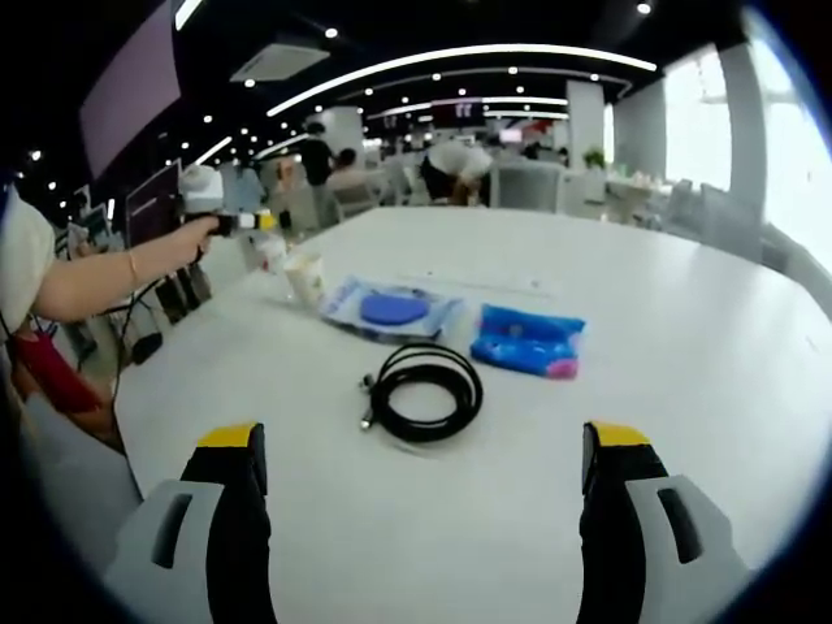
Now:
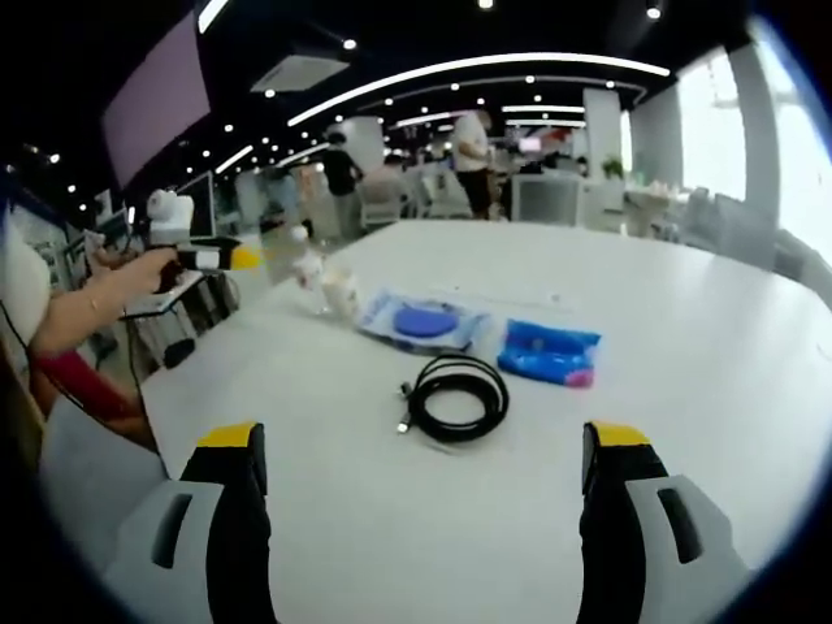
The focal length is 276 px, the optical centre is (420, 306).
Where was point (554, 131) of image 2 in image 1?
[535, 123]
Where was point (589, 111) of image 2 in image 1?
[572, 103]
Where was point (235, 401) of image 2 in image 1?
[198, 396]
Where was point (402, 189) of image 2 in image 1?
[380, 178]
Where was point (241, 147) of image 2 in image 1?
[220, 138]
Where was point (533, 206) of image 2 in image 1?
[513, 193]
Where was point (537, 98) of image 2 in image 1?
[519, 89]
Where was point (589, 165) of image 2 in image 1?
[570, 156]
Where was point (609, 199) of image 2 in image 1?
[589, 189]
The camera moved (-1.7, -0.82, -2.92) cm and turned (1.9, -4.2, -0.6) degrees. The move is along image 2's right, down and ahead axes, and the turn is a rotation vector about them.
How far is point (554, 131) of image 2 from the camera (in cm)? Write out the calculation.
Same point in image 1: (535, 123)
Lens distortion: too large to triangulate
Estimated depth ≈ 414.1 cm
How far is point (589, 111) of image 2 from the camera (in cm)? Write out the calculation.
Same point in image 1: (572, 103)
Lens distortion: too large to triangulate
Estimated depth ≈ 342.4 cm
